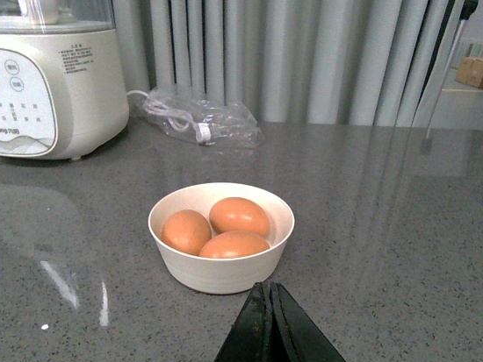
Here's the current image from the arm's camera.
Operator: To get the white kitchen machine @ 39,89 out of the picture by the shortest sideways route, do I slide it right or left?
Robot: Left.
Operator: Would pulling the white kitchen machine @ 39,89 to the right bring it closer to the centre of the photo?
Robot: Yes.
